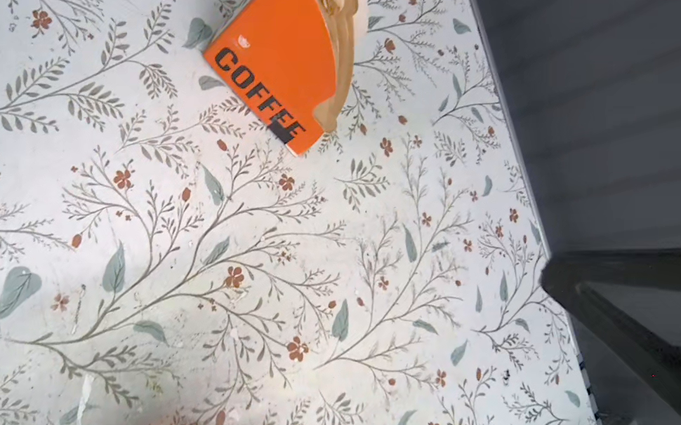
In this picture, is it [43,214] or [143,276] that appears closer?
[43,214]

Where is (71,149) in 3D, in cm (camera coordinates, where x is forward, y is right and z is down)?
(28.2, -17.7, -3.9)

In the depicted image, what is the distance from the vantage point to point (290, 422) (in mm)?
359

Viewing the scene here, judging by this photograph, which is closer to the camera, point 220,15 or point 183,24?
point 183,24

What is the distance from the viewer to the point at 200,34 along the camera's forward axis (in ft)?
1.19

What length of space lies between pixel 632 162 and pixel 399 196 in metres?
0.30

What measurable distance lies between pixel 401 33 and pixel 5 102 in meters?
0.40

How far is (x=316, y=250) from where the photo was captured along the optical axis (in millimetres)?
405

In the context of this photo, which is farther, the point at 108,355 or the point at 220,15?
the point at 220,15

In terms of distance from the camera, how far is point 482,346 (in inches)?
20.57

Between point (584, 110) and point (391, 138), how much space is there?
28.5cm

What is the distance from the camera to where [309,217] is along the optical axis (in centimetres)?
40.5

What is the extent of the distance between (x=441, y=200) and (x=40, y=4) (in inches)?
15.80

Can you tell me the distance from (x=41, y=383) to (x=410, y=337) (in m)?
0.32

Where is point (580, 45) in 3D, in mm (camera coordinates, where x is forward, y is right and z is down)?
(634, 268, -183)

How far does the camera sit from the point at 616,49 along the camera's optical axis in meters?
0.61

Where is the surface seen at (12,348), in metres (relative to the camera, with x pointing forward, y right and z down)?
(0.241, -0.191, 0.075)

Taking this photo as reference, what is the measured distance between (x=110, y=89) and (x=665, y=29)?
0.56 meters

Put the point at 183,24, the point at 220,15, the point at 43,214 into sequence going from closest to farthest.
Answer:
the point at 43,214 < the point at 183,24 < the point at 220,15

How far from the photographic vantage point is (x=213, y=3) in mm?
378

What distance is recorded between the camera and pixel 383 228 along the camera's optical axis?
0.46 m

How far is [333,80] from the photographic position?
0.33 m

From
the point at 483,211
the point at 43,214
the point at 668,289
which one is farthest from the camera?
the point at 483,211
